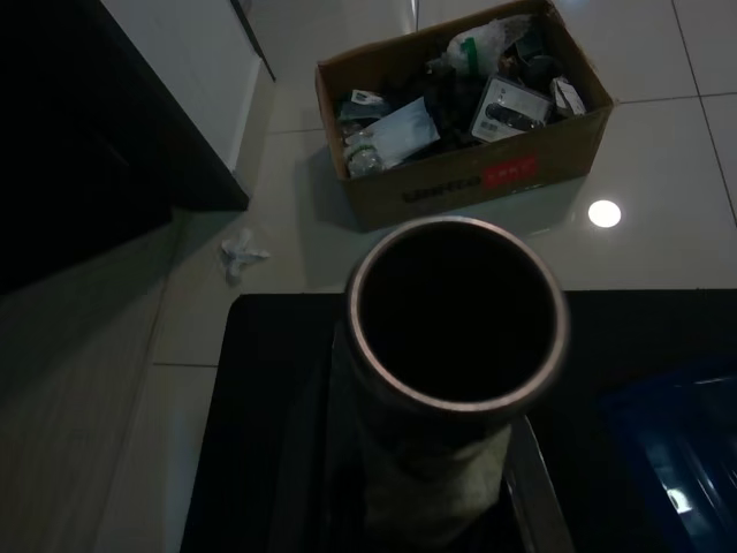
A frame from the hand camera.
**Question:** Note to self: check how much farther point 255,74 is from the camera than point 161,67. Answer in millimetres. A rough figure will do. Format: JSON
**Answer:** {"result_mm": 274}

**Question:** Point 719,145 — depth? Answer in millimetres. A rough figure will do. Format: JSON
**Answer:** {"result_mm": 836}

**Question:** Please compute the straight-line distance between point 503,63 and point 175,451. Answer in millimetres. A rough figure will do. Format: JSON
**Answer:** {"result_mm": 917}

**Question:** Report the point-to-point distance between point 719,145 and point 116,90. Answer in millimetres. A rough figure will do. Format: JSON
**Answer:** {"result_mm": 1062}

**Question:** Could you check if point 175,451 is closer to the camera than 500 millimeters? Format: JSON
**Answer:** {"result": false}

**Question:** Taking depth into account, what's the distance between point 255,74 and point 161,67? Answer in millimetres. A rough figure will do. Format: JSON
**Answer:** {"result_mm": 310}

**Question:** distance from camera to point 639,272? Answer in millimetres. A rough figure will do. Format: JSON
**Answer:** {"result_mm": 779}

